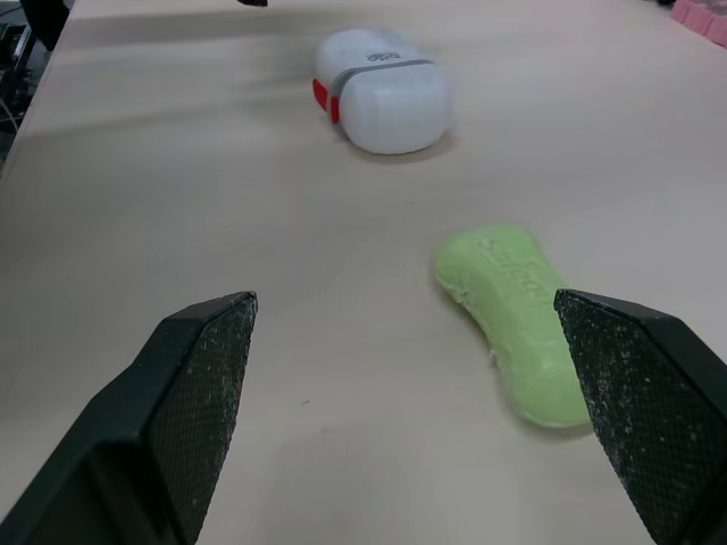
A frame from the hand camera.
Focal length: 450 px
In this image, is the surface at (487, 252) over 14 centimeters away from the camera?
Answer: Yep
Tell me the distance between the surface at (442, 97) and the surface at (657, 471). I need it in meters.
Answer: Looks like 0.228 meters.
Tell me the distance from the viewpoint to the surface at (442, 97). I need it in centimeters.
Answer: Its depth is about 25.4 centimeters.
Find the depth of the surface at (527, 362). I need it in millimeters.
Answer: That's 146 millimeters.
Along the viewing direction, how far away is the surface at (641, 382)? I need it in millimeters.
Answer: Roughly 72 millimeters.
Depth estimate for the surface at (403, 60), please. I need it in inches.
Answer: Roughly 10.3 inches from the viewpoint.
